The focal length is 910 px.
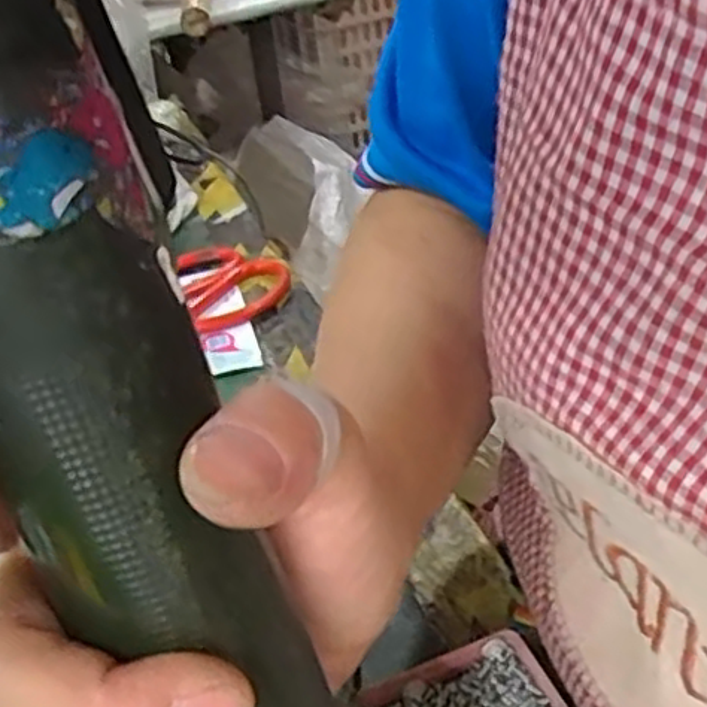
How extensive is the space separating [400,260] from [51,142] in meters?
0.198

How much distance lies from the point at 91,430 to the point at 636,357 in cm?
11.1

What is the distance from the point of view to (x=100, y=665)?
148 mm

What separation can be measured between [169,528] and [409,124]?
22.0cm

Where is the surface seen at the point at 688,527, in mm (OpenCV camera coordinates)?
(67, 35, 182)

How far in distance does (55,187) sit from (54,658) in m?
0.077

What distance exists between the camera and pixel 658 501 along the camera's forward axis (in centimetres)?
18.6

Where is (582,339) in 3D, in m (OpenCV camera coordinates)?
(0.050, -0.003, 0.199)

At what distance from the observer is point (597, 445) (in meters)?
0.199

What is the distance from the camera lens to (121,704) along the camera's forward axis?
0.467 ft

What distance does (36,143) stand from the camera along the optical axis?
4.90 inches

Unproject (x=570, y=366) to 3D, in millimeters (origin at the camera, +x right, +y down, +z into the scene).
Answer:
(48, 3, 204)

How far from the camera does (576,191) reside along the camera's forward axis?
0.642ft

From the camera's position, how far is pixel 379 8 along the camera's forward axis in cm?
142.2

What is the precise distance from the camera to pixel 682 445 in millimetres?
180

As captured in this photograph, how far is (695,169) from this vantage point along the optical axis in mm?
173
